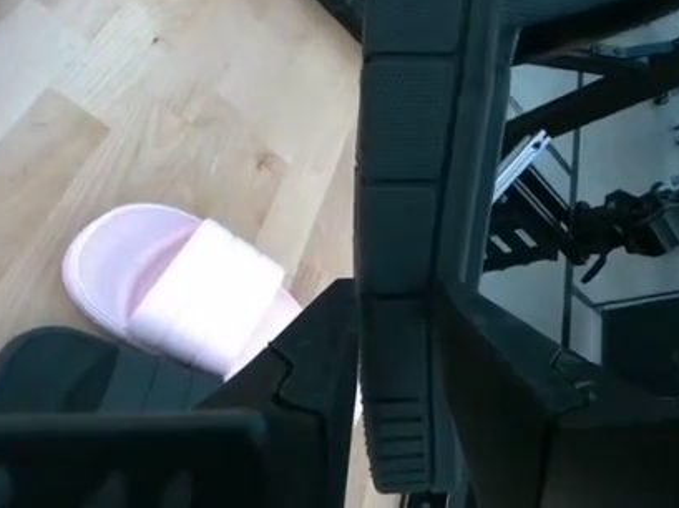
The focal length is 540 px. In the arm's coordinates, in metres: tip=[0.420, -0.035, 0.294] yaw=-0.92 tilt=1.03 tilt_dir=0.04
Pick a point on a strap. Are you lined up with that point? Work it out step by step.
Strap: at (193, 319)
Going straight down, the gripper lands at: (404, 308)
Offset right in the picture ≈ 0.074 m (measured in the arm's xy plane; from this camera angle, the point appears left of the landing spot)
Offset up in the picture ≈ 0.051 m (measured in the arm's xy plane; from this camera angle, the point appears below the landing spot)
Picture right, in the arm's axes = (cos(yaw), sin(yaw)) = (cos(-0.92), sin(-0.92)) = (0.606, -0.796)
Picture up, in the arm's axes = (-sin(yaw), cos(yaw)) = (0.796, 0.606)
Move = offset right * picture right + offset up * picture up = 0.074 * (0.606, -0.796) + 0.051 * (0.796, 0.606) = (0.085, -0.028) m
Goal = tip + move = (0.420, -0.035) + (0.085, -0.028) = (0.505, -0.063) m
Length of the move = sqrt(0.085^2 + (-0.028)^2) = 0.089 m
Lined up (within 0.02 m)? 0.089 >= 0.02, so no
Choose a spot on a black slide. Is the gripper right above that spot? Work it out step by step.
Black slide: at (60, 372)
Going straight down, the gripper lands at: (404, 308)
Offset right in the picture ≈ 0.014 m (measured in the arm's xy plane; from this camera angle, the point appears left of the landing spot)
Offset up in the picture ≈ 0.016 m (measured in the arm's xy plane; from this camera angle, the point appears below the landing spot)
Picture right, in the arm's axes = (cos(yaw), sin(yaw)) = (cos(-0.92), sin(-0.92)) = (0.606, -0.796)
Picture up, in the arm's axes = (-sin(yaw), cos(yaw)) = (0.796, 0.606)
Move = offset right * picture right + offset up * picture up = 0.014 * (0.606, -0.796) + 0.016 * (0.796, 0.606) = (0.021, -0.001) m
Goal = tip + move = (0.420, -0.035) + (0.021, -0.001) = (0.441, -0.036) m
Length of the move = sqrt(0.021^2 + (-0.001)^2) = 0.021 m
Lined up (within 0.02 m)? 0.021 >= 0.02, so no
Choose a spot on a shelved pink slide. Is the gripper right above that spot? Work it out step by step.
Shelved pink slide: at (171, 283)
Going straight down, the gripper lands at: (404, 308)
Offset right in the picture ≈ 0.060 m (measured in the arm's xy plane; from this camera angle, the point appears left of the landing spot)
Offset up in the picture ≈ 0.074 m
Picture right, in the arm's axes = (cos(yaw), sin(yaw)) = (cos(-0.92), sin(-0.92)) = (0.606, -0.796)
Picture up, in the arm's axes = (-sin(yaw), cos(yaw)) = (0.796, 0.606)
Move = offset right * picture right + offset up * picture up = 0.060 * (0.606, -0.796) + 0.074 * (0.796, 0.606) = (0.095, -0.003) m
Goal = tip + move = (0.420, -0.035) + (0.095, -0.003) = (0.515, -0.038) m
Length of the move = sqrt(0.095^2 + (-0.003)^2) = 0.095 m
Lined up (within 0.02 m)? 0.095 >= 0.02, so no
